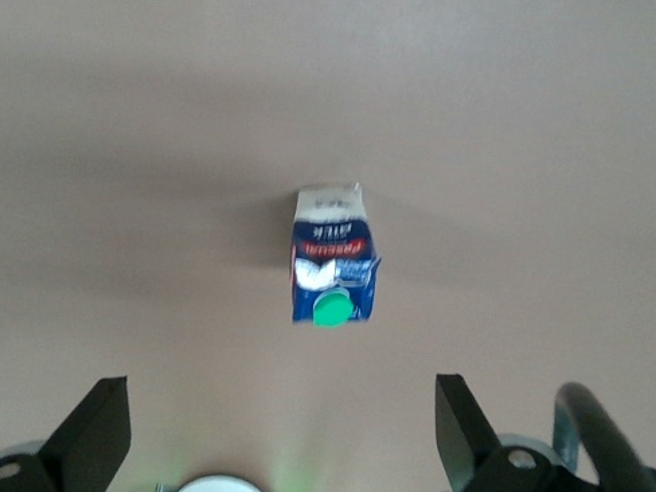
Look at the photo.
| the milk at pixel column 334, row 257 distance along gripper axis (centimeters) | 27.7 |
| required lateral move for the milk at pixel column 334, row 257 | right |
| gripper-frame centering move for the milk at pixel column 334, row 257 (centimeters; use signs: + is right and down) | (2.8, 2.6) |
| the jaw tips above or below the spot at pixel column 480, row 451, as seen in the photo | above |
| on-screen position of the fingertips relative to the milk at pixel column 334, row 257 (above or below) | below |
